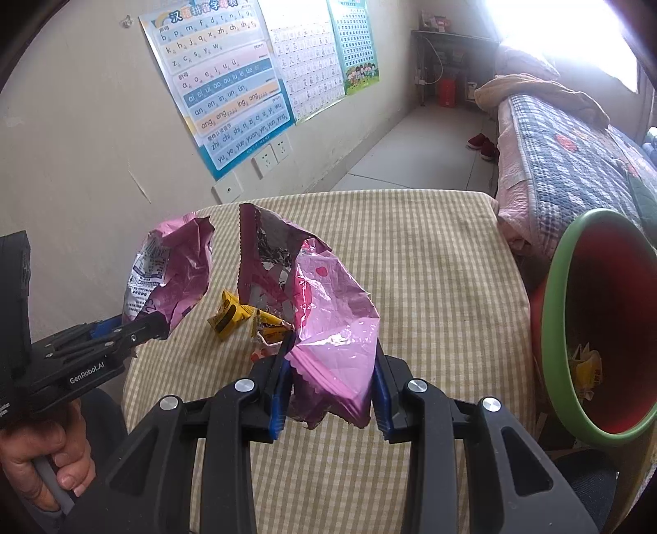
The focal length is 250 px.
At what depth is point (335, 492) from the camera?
0.575ft

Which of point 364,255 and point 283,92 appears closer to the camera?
point 364,255

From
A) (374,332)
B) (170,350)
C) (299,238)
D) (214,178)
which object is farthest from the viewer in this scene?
(214,178)

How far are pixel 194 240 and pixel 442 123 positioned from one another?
1955mm

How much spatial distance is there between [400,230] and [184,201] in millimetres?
596

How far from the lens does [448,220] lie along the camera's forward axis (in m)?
0.337

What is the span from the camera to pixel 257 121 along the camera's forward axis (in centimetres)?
69.5

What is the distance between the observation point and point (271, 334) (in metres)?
0.249

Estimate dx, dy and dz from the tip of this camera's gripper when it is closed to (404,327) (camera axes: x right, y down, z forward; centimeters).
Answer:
(8.1, 1.8, 13.3)

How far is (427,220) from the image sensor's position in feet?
1.123

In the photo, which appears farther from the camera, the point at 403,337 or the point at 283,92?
the point at 283,92

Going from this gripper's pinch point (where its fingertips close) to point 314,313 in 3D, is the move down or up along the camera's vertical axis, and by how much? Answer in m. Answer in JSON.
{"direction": "up", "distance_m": 0.020}

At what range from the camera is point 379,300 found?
288mm

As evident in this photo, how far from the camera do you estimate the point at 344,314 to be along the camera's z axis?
0.378ft

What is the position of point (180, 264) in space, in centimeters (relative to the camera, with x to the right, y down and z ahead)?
(-12.7, -1.1, 19.0)

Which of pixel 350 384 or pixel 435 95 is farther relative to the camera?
pixel 435 95

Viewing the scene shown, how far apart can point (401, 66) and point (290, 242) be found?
76.51 inches

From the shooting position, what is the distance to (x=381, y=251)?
1.078 ft

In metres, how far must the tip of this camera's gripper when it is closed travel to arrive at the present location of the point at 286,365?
0.043

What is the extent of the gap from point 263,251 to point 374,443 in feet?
0.651

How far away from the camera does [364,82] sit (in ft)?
3.453

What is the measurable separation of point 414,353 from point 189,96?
0.760 m

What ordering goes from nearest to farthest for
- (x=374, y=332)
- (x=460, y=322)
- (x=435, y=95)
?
(x=374, y=332)
(x=460, y=322)
(x=435, y=95)

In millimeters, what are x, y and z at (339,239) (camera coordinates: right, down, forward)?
(16, -54, 355)

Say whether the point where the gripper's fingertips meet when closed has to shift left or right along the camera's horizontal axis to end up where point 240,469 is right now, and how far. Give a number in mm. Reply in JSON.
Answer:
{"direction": "left", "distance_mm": 22}

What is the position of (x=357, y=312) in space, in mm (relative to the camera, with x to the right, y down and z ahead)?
(13, 17, 117)

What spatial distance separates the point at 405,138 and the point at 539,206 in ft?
4.549
